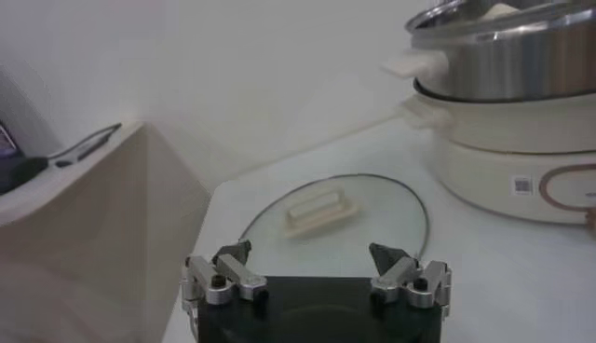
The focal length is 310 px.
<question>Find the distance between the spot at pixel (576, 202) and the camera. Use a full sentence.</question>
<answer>In camera coordinates, the spot at pixel (576, 202) has a depth of 28.7 cm.</answer>
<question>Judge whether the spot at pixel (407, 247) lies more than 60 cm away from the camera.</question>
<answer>No</answer>
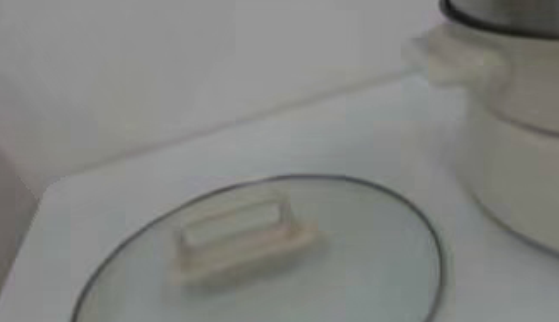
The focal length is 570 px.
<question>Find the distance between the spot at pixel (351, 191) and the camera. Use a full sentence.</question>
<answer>In camera coordinates, the spot at pixel (351, 191) has a depth of 49.1 cm.</answer>
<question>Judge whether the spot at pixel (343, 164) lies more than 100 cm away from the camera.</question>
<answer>No</answer>
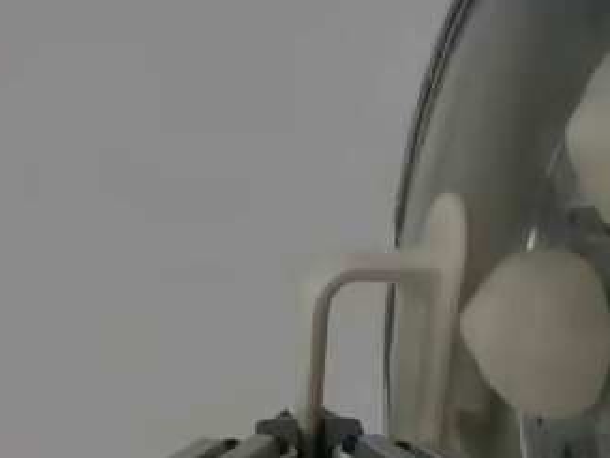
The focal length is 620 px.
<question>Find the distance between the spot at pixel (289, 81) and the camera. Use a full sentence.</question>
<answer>In camera coordinates, the spot at pixel (289, 81) has a depth of 46.8 cm.</answer>
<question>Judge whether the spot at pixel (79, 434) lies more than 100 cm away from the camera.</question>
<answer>No</answer>
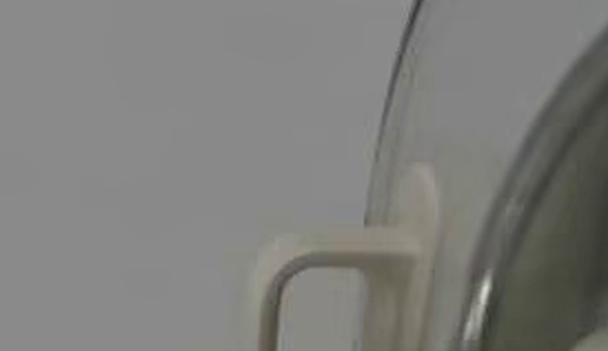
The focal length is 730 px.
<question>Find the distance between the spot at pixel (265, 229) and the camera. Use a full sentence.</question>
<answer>In camera coordinates, the spot at pixel (265, 229) has a depth of 48.8 cm.</answer>
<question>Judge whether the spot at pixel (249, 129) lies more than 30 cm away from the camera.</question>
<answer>Yes</answer>
